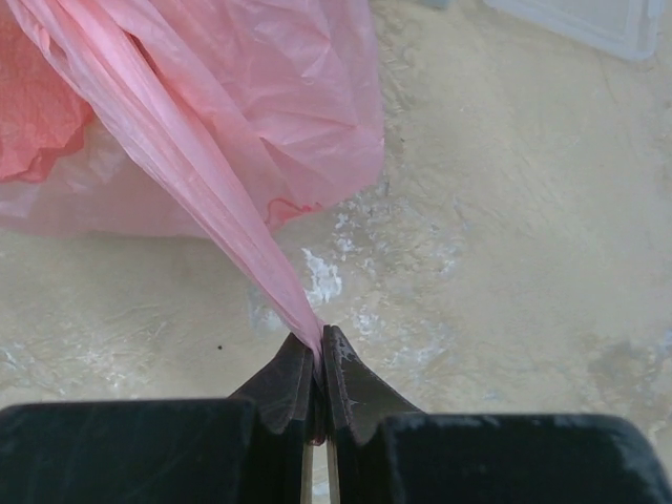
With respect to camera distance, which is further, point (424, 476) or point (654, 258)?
point (654, 258)

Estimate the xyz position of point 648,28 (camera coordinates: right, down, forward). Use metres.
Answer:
(0.213, -0.152, 0.313)

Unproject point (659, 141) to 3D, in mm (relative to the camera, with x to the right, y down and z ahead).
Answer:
(224, -76, 317)

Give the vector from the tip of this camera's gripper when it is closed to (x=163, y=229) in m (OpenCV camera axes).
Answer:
(-0.088, -0.040, 0.095)

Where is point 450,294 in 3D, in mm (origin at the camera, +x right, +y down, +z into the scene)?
(71, 26, 283)

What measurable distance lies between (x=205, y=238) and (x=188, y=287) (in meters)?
0.028

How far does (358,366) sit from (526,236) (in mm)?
227

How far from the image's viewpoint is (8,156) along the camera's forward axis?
0.718 feet

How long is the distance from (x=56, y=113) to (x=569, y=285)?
31.6cm

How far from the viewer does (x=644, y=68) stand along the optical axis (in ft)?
1.028

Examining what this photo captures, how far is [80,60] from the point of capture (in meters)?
0.114

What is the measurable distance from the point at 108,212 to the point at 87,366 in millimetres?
83

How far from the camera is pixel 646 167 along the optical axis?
31.4 centimetres

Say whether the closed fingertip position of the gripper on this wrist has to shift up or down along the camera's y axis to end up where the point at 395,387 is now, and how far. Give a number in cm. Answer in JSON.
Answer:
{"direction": "down", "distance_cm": 5.4}

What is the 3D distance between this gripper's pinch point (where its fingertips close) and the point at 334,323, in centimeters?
12.0

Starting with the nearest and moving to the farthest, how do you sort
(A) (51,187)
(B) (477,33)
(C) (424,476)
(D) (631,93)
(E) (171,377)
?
(C) (424,476), (A) (51,187), (E) (171,377), (B) (477,33), (D) (631,93)

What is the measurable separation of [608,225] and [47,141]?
0.339 meters

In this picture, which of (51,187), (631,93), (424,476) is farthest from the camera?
(631,93)

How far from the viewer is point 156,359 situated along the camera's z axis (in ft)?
0.806

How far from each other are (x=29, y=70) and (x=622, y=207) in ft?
1.179

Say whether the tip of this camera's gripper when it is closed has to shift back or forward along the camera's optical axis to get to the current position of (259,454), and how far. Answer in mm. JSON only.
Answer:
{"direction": "back", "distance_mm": 108}

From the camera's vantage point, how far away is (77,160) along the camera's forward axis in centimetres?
22.6

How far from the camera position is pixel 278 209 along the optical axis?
0.758 ft

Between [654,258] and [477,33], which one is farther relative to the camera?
[654,258]

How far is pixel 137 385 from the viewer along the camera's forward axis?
0.798 ft

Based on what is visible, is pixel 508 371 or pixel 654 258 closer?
pixel 508 371

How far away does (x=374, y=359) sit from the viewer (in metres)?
0.272
